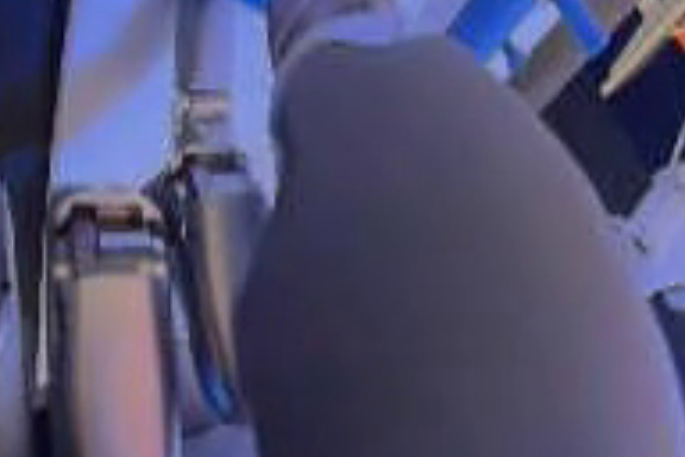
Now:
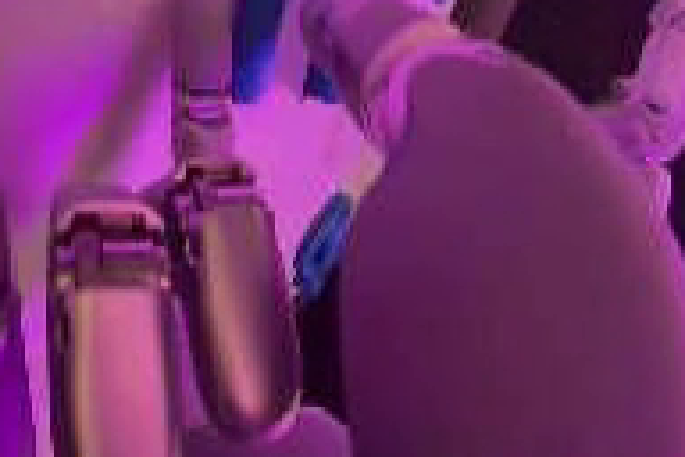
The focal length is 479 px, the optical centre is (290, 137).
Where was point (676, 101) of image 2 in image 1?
[658, 250]
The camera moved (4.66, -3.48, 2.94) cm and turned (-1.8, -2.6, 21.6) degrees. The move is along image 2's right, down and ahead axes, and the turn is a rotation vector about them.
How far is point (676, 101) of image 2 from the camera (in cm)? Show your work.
Same point in image 1: (658, 250)
Lens distortion: too large to triangulate
Depth by eye ≈ 28.3 cm
